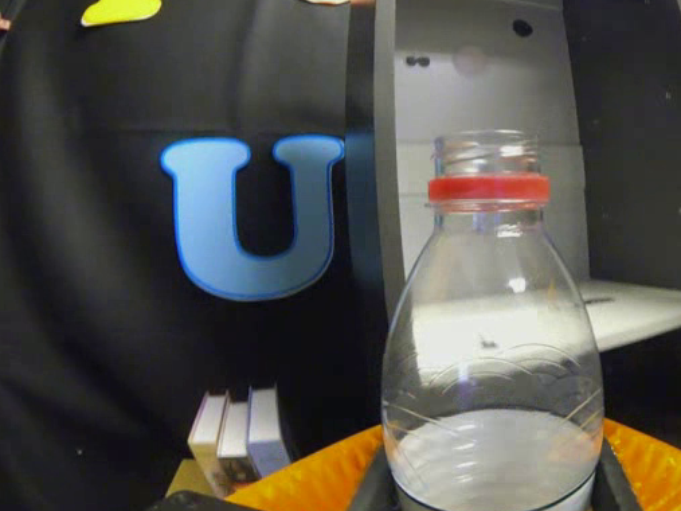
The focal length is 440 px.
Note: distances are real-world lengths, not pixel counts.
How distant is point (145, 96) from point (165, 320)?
416mm

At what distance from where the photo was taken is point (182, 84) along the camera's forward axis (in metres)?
0.666

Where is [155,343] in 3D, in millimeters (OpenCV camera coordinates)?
(-322, 165, 665)

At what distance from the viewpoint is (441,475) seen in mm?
98

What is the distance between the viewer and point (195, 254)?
671 mm

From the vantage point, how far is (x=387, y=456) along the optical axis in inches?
4.57

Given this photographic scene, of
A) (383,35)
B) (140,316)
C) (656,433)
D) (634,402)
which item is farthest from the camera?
(140,316)

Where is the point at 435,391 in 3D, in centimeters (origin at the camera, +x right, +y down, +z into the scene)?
(2.2, 3.9, 10.1)

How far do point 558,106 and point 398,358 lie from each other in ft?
1.996

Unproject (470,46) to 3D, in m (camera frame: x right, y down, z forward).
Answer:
(0.171, -0.349, 0.541)

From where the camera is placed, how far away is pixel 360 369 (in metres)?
0.701

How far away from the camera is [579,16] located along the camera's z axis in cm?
50.5

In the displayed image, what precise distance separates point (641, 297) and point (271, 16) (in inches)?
31.78

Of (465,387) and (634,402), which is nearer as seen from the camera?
(465,387)

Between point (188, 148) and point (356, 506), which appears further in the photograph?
point (188, 148)

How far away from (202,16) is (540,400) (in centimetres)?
85.4

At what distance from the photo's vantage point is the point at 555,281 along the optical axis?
3.86 inches

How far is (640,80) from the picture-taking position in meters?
0.408

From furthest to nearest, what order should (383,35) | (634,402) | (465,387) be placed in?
1. (634,402)
2. (383,35)
3. (465,387)

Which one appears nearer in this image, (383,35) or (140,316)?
(383,35)

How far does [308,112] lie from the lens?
0.698 metres

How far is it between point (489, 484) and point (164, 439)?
761 mm

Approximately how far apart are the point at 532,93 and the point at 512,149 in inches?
22.14
